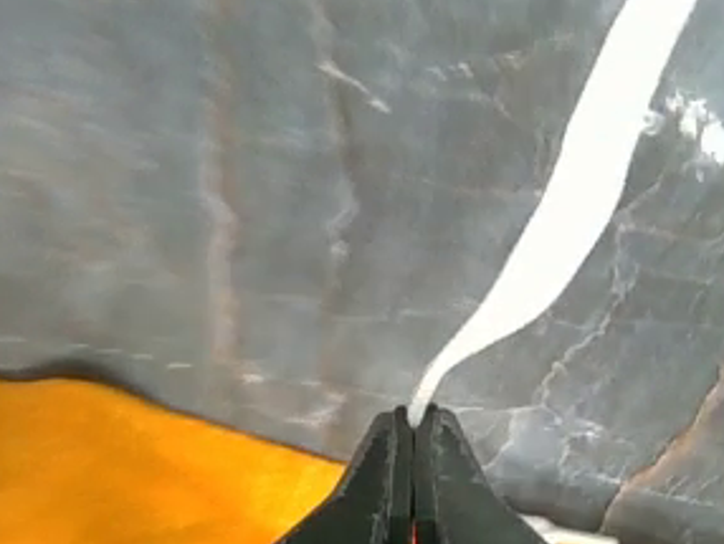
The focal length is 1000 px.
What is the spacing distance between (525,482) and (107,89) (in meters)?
0.108

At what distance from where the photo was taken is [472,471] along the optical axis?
11.6 centimetres

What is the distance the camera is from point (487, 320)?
18.1cm

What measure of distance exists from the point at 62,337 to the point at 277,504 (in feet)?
0.175

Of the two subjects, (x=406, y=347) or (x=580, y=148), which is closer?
(x=580, y=148)

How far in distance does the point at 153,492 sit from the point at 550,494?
78mm

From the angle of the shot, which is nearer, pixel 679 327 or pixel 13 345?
pixel 679 327

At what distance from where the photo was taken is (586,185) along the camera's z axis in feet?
0.547

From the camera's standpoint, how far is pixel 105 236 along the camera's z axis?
0.603 feet

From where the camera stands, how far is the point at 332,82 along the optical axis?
0.539 ft

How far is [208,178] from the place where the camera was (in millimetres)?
175

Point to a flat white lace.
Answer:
(616,115)

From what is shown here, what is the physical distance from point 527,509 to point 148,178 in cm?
10.0

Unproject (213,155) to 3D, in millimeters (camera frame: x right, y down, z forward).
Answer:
(-25, -20, 173)

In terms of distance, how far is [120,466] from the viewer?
190 millimetres

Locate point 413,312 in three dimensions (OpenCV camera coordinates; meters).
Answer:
(0.010, 0.008, 0.183)

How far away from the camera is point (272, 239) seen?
7.07 inches
